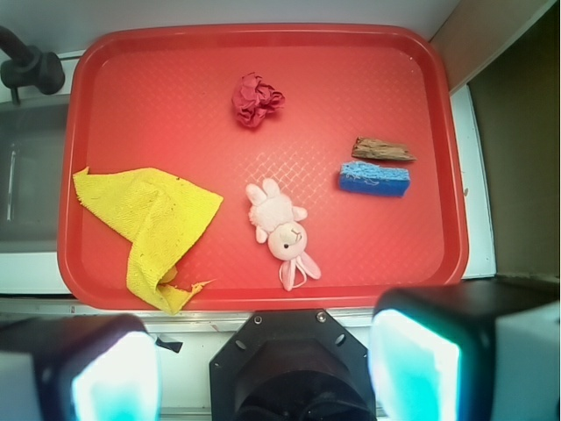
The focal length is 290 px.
Input: Depth of the spot at pixel column 231, row 221 from the viewer?
Output: 31.9 centimeters
Input: What distance is the spot at pixel column 386, row 150 from the camera at?
Output: 31.8 centimeters
Input: Say whether the spot at pixel column 304, row 71 is located less than 50 centimeters from the camera that shot this. Return a boolean.
Output: True
